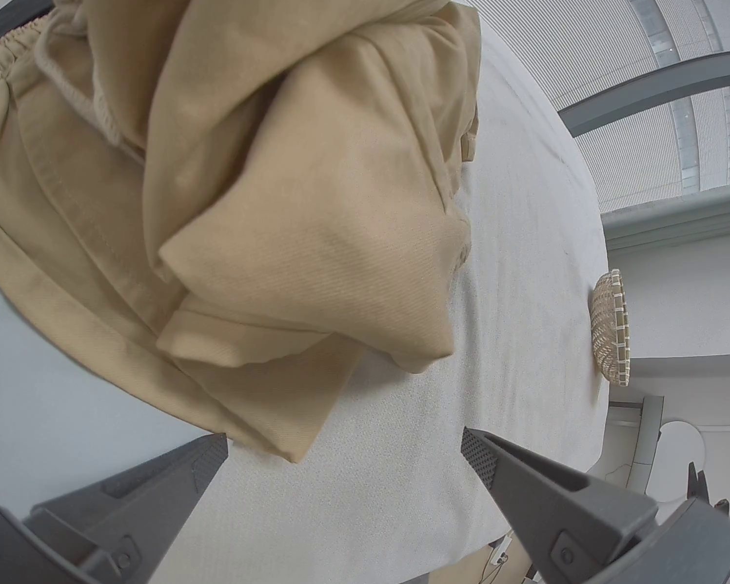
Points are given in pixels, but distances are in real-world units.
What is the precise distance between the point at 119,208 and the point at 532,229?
39.6 centimetres

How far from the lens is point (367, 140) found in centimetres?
6.5

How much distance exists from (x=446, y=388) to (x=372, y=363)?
0.234 ft

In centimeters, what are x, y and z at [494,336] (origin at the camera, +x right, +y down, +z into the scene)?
(11.8, 3.9, 21.5)

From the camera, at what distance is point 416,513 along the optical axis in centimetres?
14.5

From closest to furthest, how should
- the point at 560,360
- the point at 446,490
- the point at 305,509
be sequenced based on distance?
the point at 305,509
the point at 446,490
the point at 560,360

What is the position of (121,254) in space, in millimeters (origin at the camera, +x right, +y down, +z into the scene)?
(-76, -13, 58)

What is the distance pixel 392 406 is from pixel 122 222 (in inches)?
6.18

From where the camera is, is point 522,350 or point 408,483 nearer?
point 408,483

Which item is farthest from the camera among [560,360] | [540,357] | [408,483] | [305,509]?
[560,360]

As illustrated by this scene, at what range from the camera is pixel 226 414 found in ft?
0.264

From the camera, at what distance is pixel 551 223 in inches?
14.26

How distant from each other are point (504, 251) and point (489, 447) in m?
0.223

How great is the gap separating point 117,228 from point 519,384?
32.9 centimetres

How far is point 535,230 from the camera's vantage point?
0.312 m

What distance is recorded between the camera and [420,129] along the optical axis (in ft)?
0.293

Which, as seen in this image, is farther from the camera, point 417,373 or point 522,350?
point 522,350

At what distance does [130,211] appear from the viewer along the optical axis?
60 mm

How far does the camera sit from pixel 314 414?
0.102 metres

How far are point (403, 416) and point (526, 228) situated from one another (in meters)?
0.283

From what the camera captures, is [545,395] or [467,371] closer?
[467,371]

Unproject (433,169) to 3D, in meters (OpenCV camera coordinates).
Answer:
(0.030, -0.053, 0.103)

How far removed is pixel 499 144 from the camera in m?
0.293
